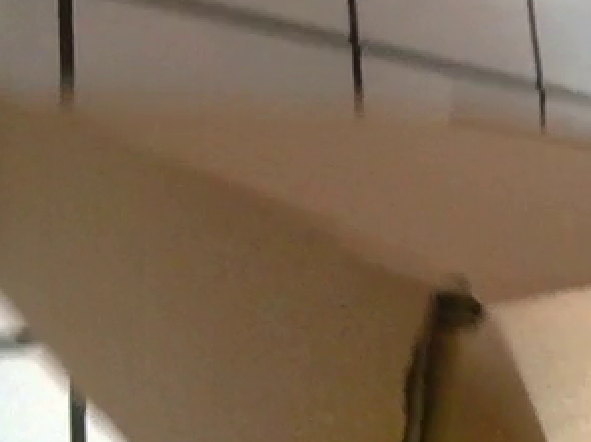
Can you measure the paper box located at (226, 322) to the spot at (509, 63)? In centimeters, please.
around 25.7cm

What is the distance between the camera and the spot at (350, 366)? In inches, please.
around 3.3in

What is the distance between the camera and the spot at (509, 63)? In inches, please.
around 12.9in

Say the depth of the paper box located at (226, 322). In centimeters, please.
around 10.5cm

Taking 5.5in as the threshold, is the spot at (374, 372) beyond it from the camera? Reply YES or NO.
NO

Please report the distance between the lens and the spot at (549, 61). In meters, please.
around 0.344m

